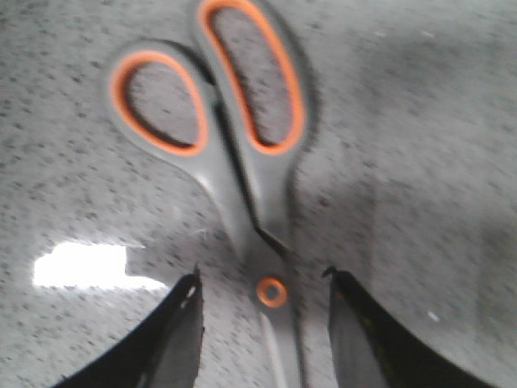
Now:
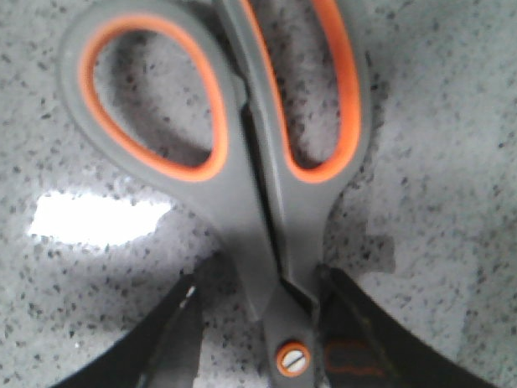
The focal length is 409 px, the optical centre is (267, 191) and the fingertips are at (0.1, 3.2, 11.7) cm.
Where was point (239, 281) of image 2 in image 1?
[227, 229]
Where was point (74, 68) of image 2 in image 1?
[107, 86]
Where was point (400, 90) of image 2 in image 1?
[332, 78]
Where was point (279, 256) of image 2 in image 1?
[251, 209]
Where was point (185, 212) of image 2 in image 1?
[184, 179]
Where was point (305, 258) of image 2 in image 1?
[273, 210]
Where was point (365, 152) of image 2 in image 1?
[309, 121]
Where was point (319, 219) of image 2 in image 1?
[282, 178]
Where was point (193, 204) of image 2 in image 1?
[189, 172]
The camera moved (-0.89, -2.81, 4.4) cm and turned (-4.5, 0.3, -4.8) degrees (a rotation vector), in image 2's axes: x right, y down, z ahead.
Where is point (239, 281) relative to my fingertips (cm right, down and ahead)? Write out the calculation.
Match in image 1: (227, 229)
Lens distortion: small
Without the rotation = (227, 229) rotated by (4.5, -0.3, 4.8) degrees = (223, 193)
Shift in y = 193 - 281 = -88 px
Pixels from centre = 193 - 191 = 2 px
Depth = (focal length * move down - pixels from centre * move ahead) / shift = (409 * (-2.81) - 2 * 4.4) / (-88) = (-1149.29 - 8.8) / (-88) = -1158.09 / (-88) = 13.2 cm
Right of the camera = (x - centre x) * depth / focal length = (239 - 267) * 13.2 / 409 = -0.9 cm
Down from the camera = (y - centre y) * depth / focal length = (281 - 191) * 13.2 / 409 = 2.9 cm
From the fingertips = (right, down, depth) - fingertips = (-0.9, 2.9, 13.2) - (0.1, 3.2, 11.7) = (-1.0, -0.3, 1.5) cm
Between the fingers? no
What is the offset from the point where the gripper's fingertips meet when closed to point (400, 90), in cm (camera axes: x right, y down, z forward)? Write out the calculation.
Match in image 1: (332, 78)
Lens distortion: small
Without the rotation = (332, 78) rotated by (4.5, -0.3, 4.8) degrees = (342, 49)
Shift in x = 342 - 400 = -58 px
Pixels from centre = 342 - 267 = 75 px
Depth = (focal length * move right - pixels from centre * move ahead) / shift = (409 * (-0.89) - 75 * 4.4) / (-58) = (-364.01 - 330) / (-58) = -694.01 / (-58) = 12.0 cm
Right of the camera = (x - centre x) * depth / focal length = (400 - 267) * 12.0 / 409 = 3.9 cm
Down from the camera = (y - centre y) * depth / focal length = (90 - 191) * 12.0 / 409 = -3.0 cm
From the fingertips = (right, down, depth) - fingertips = (3.9, -3.0, 12.0) - (0.1, 3.2, 11.7) = (3.8, -6.2, 0.3) cm
Between the fingers? no
